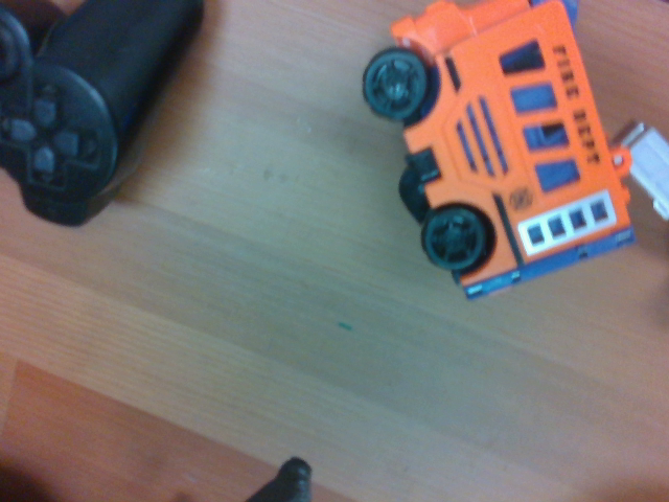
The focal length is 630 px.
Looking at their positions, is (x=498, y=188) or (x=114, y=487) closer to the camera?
(x=498, y=188)

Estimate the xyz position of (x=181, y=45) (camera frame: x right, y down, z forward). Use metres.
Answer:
(-0.052, -0.067, 0.214)

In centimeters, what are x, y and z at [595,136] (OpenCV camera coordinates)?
(7.0, -2.9, 17.2)

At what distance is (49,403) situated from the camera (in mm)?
276

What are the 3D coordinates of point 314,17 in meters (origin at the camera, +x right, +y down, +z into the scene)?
(-0.008, -0.079, 0.221)

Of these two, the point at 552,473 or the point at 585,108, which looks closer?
the point at 585,108

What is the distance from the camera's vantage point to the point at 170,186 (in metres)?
0.243

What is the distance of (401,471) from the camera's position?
0.259 meters

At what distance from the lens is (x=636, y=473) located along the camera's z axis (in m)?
0.244

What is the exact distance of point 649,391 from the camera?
0.235 m

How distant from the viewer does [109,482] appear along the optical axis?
0.282 meters

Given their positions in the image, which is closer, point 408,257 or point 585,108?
point 585,108

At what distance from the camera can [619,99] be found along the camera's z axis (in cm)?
20.9

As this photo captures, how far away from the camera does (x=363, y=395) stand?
254 millimetres

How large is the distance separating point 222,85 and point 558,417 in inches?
6.98

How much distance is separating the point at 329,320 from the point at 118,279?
8.7 cm

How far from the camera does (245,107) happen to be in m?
0.232

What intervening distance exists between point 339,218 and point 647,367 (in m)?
0.125

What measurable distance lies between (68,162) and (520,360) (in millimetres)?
173

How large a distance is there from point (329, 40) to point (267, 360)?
125 millimetres

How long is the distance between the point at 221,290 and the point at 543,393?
0.130 m
